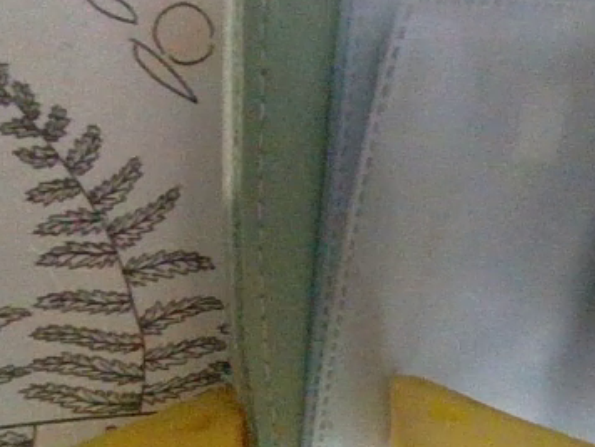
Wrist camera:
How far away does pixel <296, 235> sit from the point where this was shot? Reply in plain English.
That's 3.4 inches.

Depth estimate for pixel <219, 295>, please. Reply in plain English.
About 3.5 inches.

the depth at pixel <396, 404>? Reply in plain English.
It's roughly 3.4 inches from the lens.

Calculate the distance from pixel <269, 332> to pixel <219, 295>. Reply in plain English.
I get 0.3 inches.

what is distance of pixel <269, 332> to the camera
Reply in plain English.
Roughly 3.6 inches.

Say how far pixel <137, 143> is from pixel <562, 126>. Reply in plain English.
Estimated: 2.3 inches.

